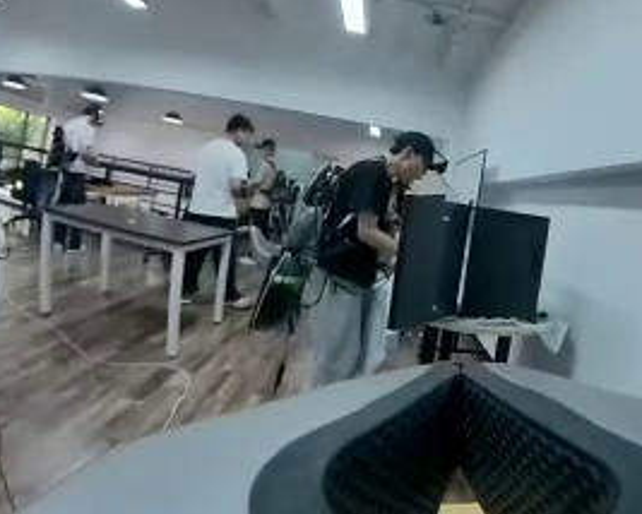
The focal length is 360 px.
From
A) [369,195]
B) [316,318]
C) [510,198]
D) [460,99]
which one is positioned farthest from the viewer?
[460,99]

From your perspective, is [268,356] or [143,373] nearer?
[143,373]

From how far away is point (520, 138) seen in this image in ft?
6.858

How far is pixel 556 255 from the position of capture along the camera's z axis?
5.730 feet

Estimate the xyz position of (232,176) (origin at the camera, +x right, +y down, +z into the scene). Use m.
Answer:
(-0.774, -0.662, 3.180)

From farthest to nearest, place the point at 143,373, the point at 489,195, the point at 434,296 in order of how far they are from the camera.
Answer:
the point at 489,195
the point at 143,373
the point at 434,296

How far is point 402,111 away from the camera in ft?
14.109

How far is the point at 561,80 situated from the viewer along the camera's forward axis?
153.0 centimetres

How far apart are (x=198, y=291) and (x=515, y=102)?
10.968 ft

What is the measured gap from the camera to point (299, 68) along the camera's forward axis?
4.469 meters

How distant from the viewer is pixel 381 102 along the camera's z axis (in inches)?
170.73

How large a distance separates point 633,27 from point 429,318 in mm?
1460

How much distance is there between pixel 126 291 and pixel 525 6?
13.968 ft

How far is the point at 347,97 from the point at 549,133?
10.584 feet

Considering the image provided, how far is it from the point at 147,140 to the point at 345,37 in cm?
335.8

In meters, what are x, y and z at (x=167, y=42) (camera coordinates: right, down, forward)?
(-2.349, -2.848, 4.723)

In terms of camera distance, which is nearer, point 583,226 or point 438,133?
point 583,226

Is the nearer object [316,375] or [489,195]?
[316,375]

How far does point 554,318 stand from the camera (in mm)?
1444

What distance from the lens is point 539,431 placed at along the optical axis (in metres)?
0.071

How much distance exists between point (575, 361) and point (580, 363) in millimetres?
46

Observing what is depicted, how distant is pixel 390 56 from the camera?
4209 mm

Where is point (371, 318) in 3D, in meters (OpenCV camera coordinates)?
(0.226, 0.290, 1.732)
